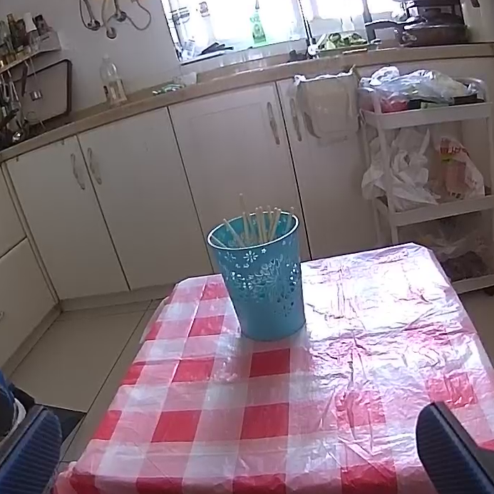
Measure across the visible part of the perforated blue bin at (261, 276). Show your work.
Actual span ≈ 10.7 cm
Edges: (225, 281), (300, 274)
Span in pixels = √((300 - 225)² + (281 - 274)²) = 75 px
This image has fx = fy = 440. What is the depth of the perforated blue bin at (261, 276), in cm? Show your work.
Depth = focal length × actual span / span in pixels = 440 × 10.7 / 75 = 62.8 cm
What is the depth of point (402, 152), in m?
1.130
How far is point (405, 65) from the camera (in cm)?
118.5
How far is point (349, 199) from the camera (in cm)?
144.7
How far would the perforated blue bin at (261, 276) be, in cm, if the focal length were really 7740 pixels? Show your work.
Depth = focal length × actual span / span in pixels = 7740 × 10.7 / 75 = 1104.2 cm
